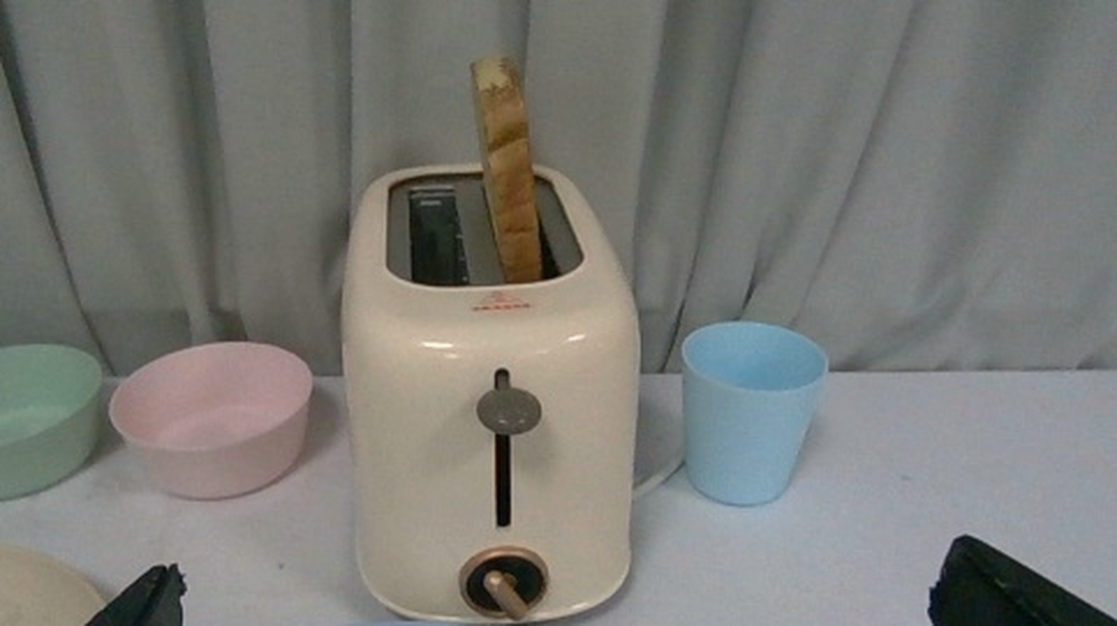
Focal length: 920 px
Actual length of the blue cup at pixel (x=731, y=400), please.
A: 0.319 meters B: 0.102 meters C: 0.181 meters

B

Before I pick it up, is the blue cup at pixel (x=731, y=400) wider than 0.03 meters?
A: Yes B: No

A

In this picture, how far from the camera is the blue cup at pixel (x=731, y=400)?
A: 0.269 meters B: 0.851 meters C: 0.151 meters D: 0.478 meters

D

